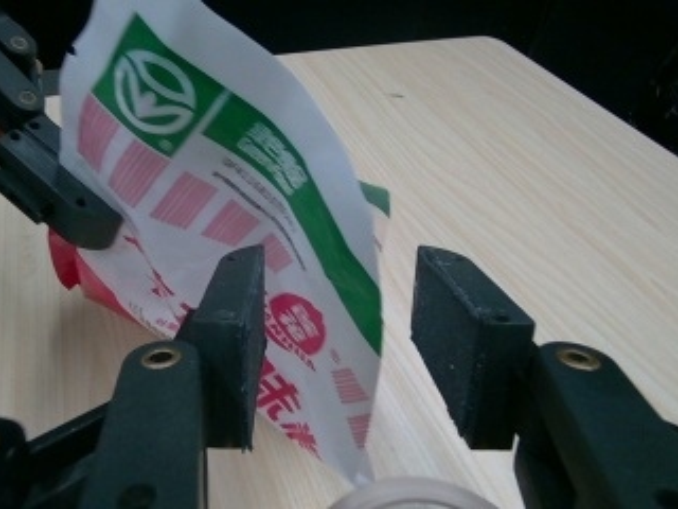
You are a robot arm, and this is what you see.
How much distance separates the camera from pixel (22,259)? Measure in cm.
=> Approx. 26.8 centimetres.
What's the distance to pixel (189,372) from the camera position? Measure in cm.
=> Approx. 6.3 centimetres.
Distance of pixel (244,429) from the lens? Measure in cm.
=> Approx. 7.3 centimetres.
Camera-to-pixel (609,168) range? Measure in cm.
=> Approx. 43.6 centimetres.
